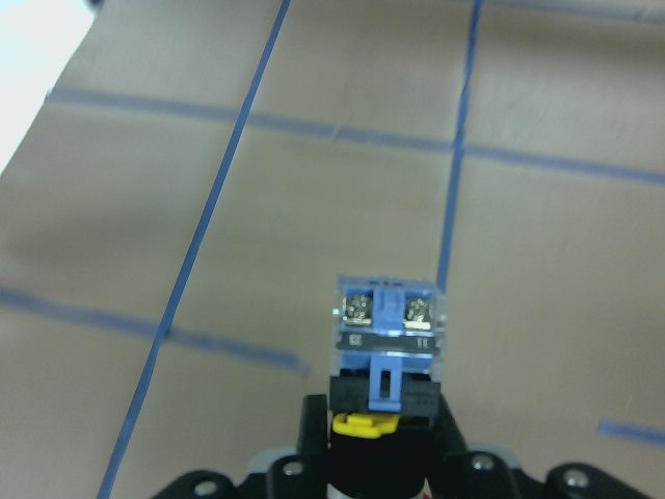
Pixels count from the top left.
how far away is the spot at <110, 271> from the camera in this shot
46.2 centimeters

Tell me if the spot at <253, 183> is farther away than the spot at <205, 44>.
no

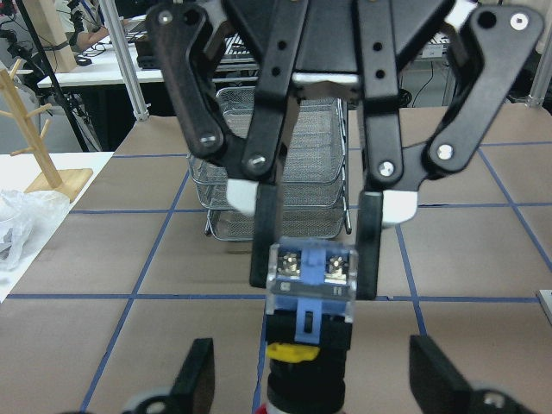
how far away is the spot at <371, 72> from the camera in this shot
14.0 centimeters

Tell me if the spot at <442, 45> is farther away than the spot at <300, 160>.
no

